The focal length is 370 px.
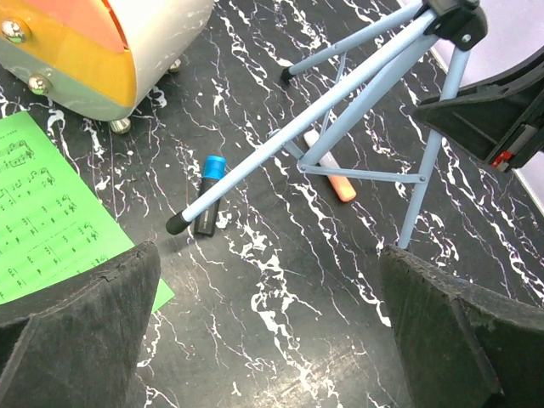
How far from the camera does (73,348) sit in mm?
86

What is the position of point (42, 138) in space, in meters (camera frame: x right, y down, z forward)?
(-0.279, -0.079, 0.445)

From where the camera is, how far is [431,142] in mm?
370

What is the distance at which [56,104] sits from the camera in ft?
1.53

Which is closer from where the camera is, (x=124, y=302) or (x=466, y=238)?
(x=124, y=302)

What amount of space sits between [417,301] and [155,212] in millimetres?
389

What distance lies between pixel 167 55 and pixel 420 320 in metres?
0.38

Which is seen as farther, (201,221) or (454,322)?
(201,221)

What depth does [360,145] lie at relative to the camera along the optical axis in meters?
0.58

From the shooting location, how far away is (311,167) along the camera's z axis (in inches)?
18.49

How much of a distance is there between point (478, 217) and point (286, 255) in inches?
13.38

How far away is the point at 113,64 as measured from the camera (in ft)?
1.10

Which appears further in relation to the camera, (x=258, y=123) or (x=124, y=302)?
(x=258, y=123)

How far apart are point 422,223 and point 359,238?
11.6 centimetres

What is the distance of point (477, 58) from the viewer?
0.69 m

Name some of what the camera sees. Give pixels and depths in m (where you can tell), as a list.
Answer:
- blue-capped pen (206, 223)
- green music sheet (4, 212): 0.404 m

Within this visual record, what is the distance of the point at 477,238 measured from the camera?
1.885 ft

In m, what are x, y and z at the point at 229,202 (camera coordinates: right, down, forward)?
(-0.055, -0.001, 0.483)
